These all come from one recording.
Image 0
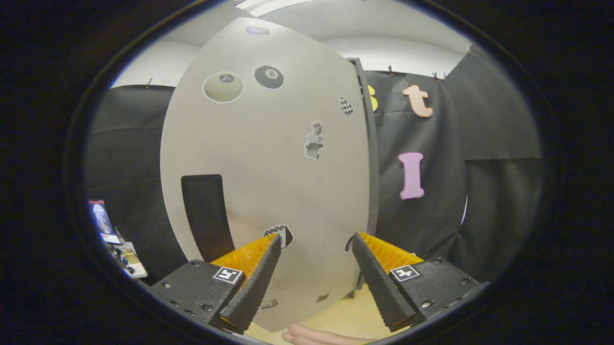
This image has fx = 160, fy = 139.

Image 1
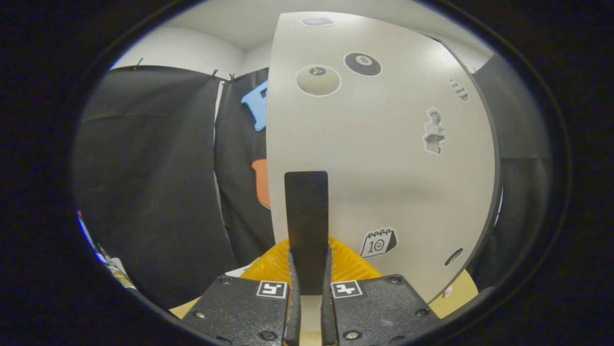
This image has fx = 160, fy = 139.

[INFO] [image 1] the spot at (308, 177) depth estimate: 12.2 centimetres.
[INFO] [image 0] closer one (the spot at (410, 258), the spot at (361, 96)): The spot at (410, 258).
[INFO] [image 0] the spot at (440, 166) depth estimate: 74.0 centimetres.
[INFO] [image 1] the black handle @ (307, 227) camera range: 12.1 centimetres.
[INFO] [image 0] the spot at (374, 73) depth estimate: 80.1 centimetres.
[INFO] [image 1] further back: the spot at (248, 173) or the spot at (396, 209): The spot at (248, 173).
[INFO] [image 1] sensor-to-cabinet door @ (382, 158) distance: 15.7 centimetres.
